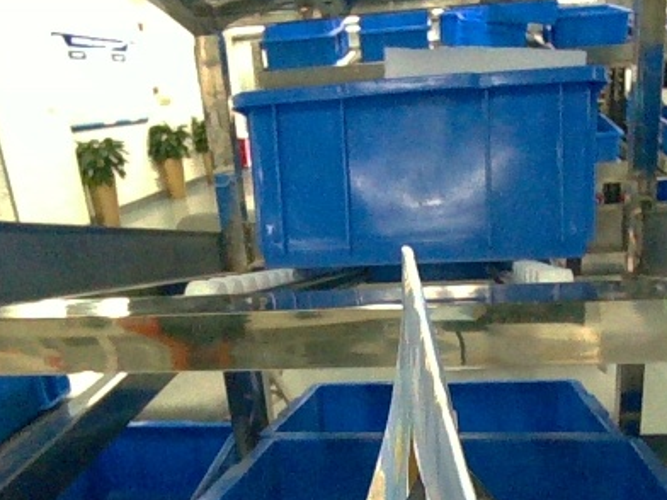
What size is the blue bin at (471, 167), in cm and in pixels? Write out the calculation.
True size: about 32.6 cm
Endpoints: (254, 182), (593, 160)
Size in the image = sqrt((593 - 254)^2 + (182 - 160)^2) = 340 px
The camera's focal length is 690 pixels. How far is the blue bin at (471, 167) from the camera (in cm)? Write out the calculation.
Depth = focal length * true size / size in the image = 690 * 32.6 / 340 = 66.2 cm
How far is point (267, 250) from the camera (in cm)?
69.0
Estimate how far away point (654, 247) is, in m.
0.97
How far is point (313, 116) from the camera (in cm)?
65.2
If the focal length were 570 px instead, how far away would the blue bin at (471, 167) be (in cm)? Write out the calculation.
Depth = focal length * true size / size in the image = 570 * 32.6 / 340 = 54.7 cm
